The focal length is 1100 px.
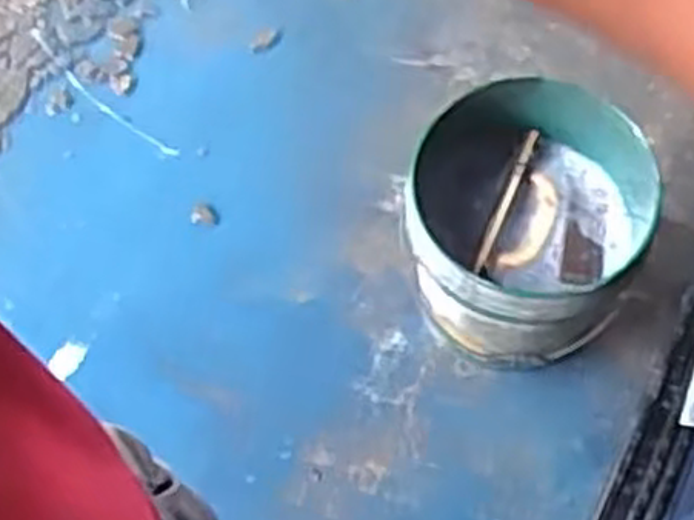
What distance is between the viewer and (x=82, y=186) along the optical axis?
1.786 metres

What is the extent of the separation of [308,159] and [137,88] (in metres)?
0.320

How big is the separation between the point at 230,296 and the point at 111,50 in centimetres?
50.5

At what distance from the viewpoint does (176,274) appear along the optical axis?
5.616 ft

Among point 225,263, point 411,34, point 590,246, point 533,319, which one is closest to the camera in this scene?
point 533,319

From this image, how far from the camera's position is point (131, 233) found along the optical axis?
1753 millimetres

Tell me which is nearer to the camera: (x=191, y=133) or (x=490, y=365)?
(x=490, y=365)

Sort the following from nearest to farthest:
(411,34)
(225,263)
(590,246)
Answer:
(590,246) → (225,263) → (411,34)

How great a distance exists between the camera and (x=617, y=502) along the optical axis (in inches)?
45.62

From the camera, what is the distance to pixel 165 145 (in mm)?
1805

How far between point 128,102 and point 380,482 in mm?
772

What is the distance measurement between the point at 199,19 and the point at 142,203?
1.197 feet

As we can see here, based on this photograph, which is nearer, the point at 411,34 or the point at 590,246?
the point at 590,246

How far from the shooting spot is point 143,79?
186.9 centimetres

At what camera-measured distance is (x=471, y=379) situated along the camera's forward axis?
159.7 cm

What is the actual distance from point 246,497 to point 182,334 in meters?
0.278

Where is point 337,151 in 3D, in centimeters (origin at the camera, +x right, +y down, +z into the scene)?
(-1.5, -18.0, 182.7)

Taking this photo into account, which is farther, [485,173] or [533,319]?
[485,173]

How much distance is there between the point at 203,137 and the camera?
5.847ft

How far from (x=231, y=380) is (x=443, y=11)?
75.0cm

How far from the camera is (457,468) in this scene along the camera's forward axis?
5.043 feet

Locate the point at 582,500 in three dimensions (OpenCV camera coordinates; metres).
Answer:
(0.325, 0.332, 1.520)

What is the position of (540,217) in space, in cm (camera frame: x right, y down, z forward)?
(25.9, -5.7, 146.8)
